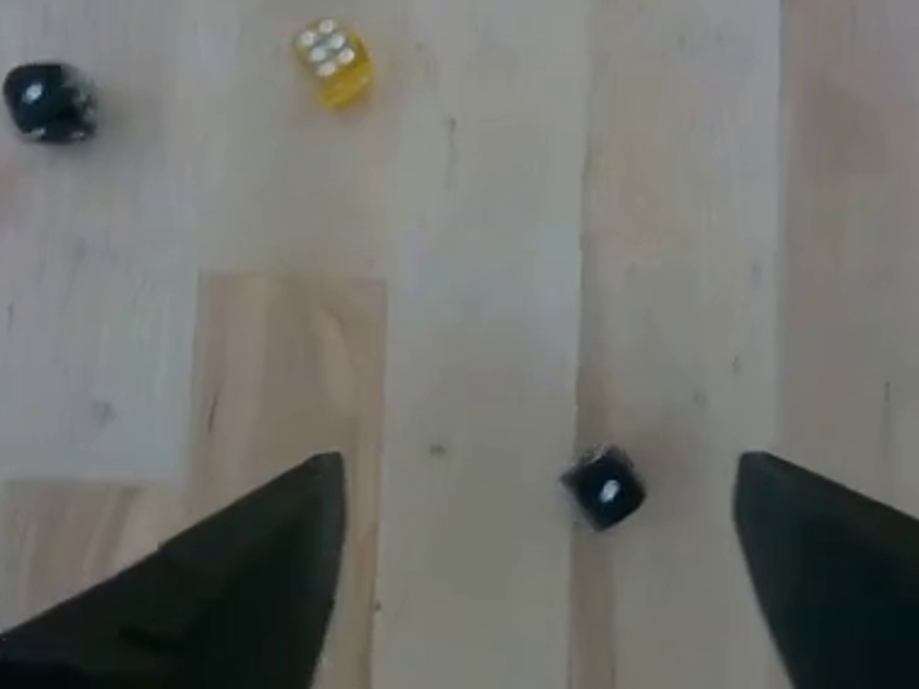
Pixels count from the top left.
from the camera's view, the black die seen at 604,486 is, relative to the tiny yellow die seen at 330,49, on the right.
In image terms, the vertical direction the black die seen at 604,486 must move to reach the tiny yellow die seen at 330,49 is up.
